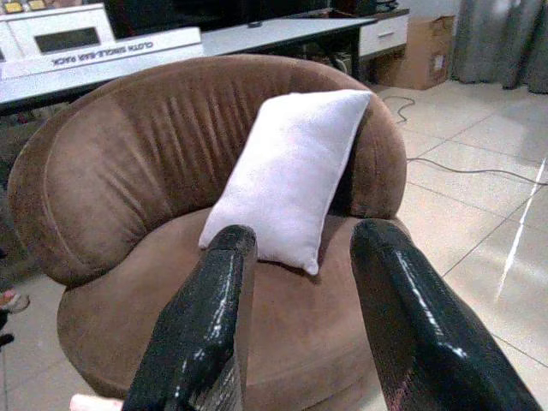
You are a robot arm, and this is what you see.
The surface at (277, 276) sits 67.1 centimetres from the camera.
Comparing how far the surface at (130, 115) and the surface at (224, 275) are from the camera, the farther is the surface at (130, 115).
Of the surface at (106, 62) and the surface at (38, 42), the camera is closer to the surface at (106, 62).
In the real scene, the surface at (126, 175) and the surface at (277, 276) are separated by 44.6 centimetres, point to point.
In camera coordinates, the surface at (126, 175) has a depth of 83.0 centimetres.
